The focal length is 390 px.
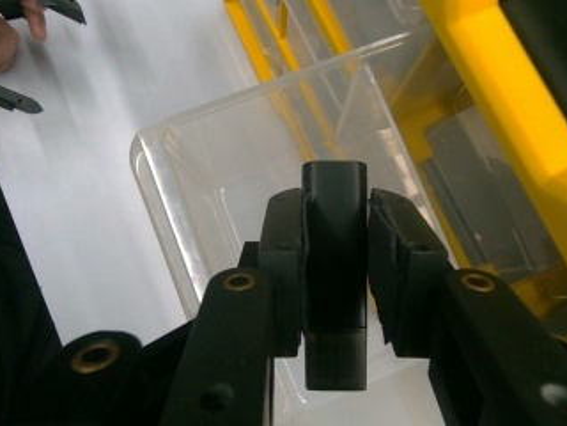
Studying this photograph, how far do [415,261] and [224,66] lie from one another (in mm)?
412

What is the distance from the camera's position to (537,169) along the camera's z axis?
102 mm

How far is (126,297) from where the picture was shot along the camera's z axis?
0.392 m

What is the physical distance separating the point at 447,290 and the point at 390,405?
361mm

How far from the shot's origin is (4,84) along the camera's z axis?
42.7 centimetres

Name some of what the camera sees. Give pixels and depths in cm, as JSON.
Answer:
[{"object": "small black block", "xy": [335, 267], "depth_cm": 10.2}]

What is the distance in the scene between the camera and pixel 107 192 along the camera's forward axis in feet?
1.347

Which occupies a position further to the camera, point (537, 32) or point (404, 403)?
point (404, 403)

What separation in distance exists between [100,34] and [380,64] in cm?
41.5

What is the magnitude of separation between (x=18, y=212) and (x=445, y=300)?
45.0 cm

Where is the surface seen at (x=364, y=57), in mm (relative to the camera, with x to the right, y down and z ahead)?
(27, -51, 125)

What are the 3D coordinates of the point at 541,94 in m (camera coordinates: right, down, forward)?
(0.073, -0.033, 0.104)

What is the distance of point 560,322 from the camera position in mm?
156

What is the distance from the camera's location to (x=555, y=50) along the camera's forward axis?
0.344 ft

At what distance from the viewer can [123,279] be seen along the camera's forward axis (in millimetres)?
395

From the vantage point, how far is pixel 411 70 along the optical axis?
0.489ft

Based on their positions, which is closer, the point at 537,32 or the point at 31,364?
the point at 537,32
